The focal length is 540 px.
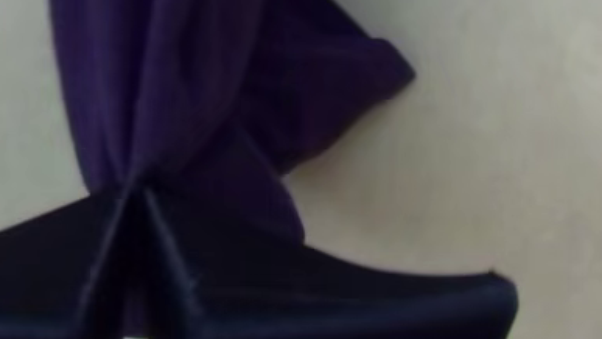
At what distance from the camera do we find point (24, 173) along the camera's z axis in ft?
0.936

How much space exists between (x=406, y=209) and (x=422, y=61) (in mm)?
66

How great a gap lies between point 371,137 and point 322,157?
0.024m

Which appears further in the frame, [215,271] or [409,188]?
[409,188]

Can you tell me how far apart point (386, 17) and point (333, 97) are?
0.165ft

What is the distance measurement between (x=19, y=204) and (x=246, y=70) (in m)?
0.167

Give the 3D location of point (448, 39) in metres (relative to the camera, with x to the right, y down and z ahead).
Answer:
(0.071, -0.056, 0.239)

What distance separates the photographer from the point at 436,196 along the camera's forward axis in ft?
0.772

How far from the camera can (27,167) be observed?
285 mm

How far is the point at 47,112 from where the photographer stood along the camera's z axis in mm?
284

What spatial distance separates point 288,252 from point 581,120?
20.6cm

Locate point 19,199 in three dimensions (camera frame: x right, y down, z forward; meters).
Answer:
(-0.163, 0.023, 0.284)

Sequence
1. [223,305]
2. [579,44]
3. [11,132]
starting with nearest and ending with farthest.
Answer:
[223,305] < [579,44] < [11,132]

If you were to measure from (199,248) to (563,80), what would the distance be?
21.4 centimetres

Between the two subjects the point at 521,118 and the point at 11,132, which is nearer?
the point at 521,118

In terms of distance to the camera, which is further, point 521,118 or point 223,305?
point 521,118

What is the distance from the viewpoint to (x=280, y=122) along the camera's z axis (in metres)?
0.225

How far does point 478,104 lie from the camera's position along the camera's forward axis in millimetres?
234

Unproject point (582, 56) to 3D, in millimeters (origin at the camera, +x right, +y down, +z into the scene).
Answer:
(136, -43, 223)

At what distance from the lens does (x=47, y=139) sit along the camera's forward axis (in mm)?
283

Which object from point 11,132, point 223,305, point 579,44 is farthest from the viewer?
point 11,132

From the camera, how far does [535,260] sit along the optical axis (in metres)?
0.223

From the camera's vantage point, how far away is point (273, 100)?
0.223m
